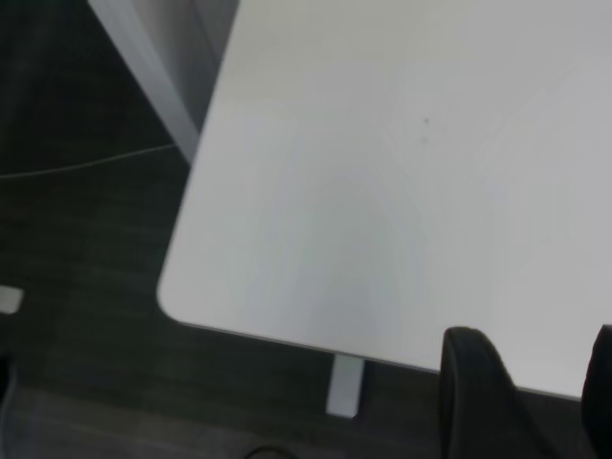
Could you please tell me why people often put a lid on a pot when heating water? A lid keeps the heat in, so the water boils sooner.
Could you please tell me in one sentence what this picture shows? It shows a plain white tabletop seen from above over a dark floor, with black gripper fingers at the lower right.
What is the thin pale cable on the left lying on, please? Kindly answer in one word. Floor
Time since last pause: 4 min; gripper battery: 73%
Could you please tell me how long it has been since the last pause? It has been 4 minutes since the last pause.
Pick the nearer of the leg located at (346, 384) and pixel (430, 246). Pixel (430, 246).
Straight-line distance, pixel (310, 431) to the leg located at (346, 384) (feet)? Roughly 0.5 feet.
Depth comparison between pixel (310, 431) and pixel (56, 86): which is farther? Pixel (56, 86).
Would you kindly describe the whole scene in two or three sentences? A white table with a rounded corner fills most of the view, and its surface looks nearly empty apart from a couple of tiny dark specks. The floor around it is dark, with a thin pale cable on the left and a light-coloured piece sticking out below the table's front edge. Two black gripper fingers reach in at the lower right.
